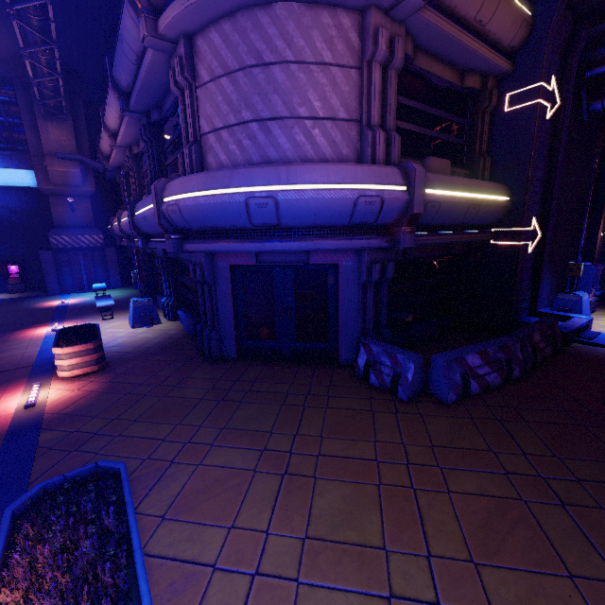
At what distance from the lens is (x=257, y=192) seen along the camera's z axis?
227 inches

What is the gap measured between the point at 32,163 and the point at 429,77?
2192cm

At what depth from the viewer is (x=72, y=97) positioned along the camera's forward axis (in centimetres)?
1736

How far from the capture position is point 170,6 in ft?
19.8

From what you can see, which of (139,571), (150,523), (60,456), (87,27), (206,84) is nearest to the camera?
(139,571)

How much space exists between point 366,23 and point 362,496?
8435mm

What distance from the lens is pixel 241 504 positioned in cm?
388

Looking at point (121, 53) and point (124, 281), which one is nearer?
point (121, 53)

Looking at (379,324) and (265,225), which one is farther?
(379,324)

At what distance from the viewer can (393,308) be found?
862 centimetres

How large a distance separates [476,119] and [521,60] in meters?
1.65

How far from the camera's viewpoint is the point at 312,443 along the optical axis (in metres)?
4.96

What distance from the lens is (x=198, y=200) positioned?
20.4 ft

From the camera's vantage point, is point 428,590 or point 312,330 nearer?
point 428,590

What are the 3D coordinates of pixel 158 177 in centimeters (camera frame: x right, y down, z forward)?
(-534, -464, 1120)

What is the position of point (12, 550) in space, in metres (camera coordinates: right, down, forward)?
(-2.32, 1.99, 2.42)

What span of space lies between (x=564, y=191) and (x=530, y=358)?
862 centimetres

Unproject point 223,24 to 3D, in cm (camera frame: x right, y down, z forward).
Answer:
(-162, -571, 621)

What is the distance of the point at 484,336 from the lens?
9711 millimetres

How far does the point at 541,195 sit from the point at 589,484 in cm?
932

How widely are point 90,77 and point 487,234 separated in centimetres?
2299

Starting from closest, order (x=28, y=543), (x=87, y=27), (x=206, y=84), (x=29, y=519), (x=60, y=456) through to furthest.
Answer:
1. (x=28, y=543)
2. (x=29, y=519)
3. (x=60, y=456)
4. (x=206, y=84)
5. (x=87, y=27)

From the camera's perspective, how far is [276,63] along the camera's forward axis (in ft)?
19.9
